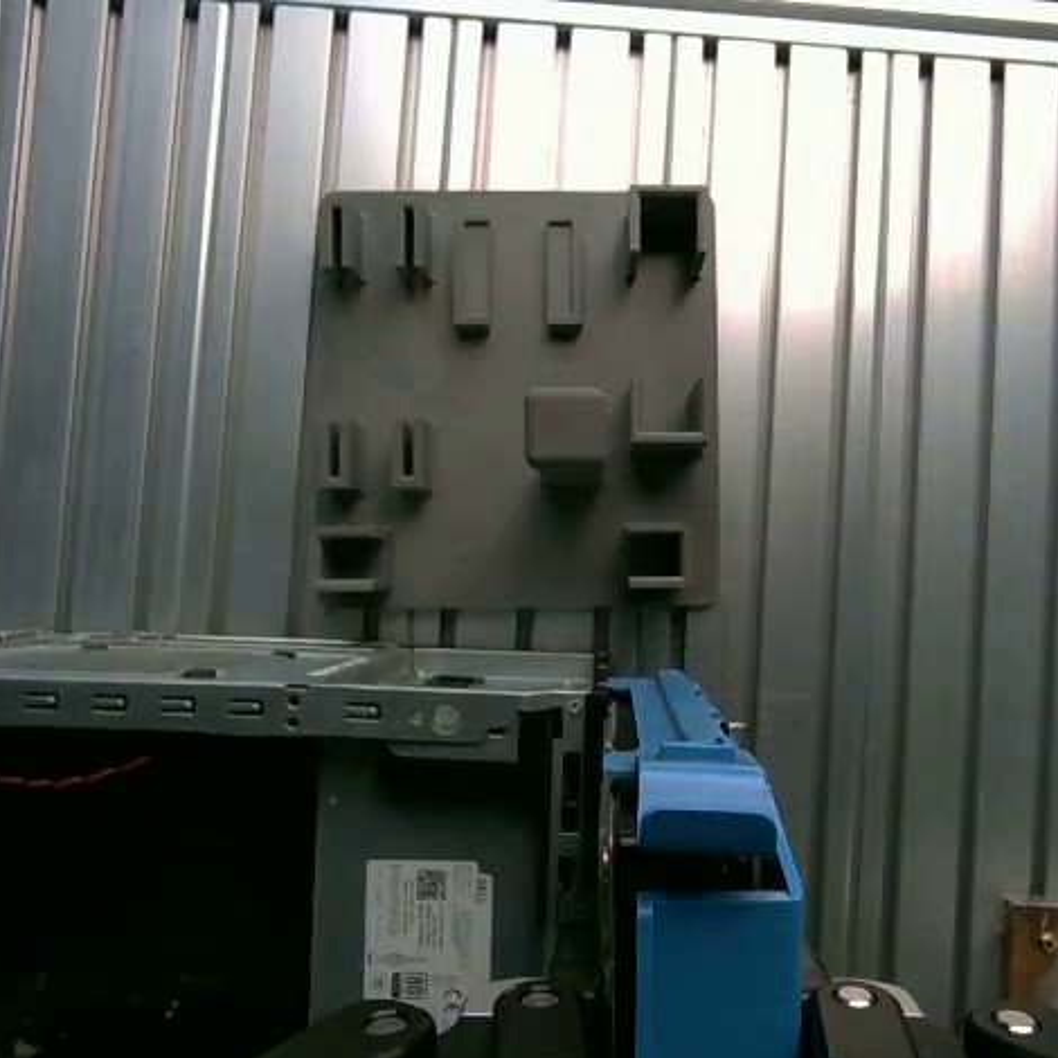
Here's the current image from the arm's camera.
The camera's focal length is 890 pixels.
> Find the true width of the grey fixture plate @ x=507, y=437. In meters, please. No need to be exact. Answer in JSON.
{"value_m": 0.21}
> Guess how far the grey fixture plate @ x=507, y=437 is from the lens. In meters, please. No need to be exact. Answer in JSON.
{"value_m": 0.46}
